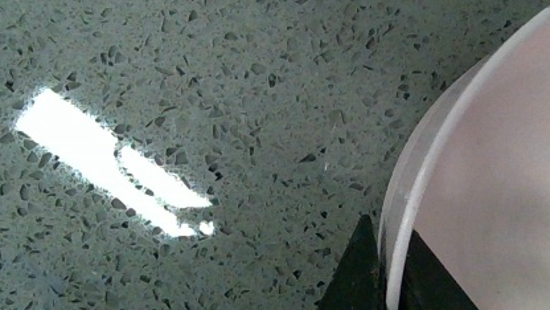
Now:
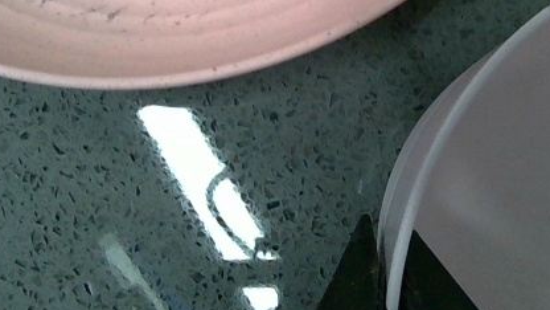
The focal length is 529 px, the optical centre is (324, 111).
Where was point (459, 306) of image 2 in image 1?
on the gripper
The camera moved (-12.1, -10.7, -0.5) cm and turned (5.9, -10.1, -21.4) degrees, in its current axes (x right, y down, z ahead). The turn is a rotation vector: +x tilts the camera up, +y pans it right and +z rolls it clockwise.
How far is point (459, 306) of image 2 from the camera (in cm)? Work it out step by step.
Match in image 1: it moves with the camera, so can't triangulate
Depth: about 7.6 cm
